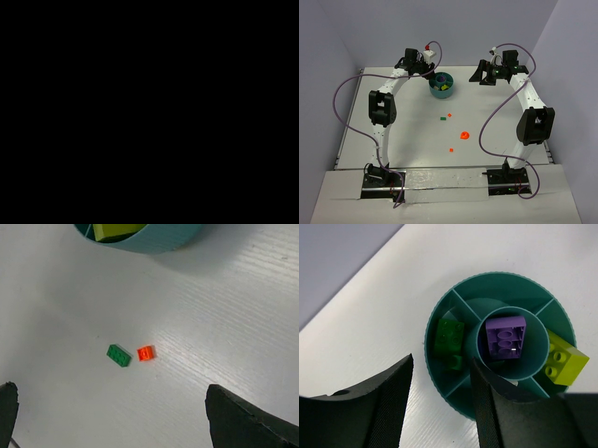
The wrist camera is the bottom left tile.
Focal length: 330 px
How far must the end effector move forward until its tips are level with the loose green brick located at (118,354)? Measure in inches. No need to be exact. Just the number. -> 7
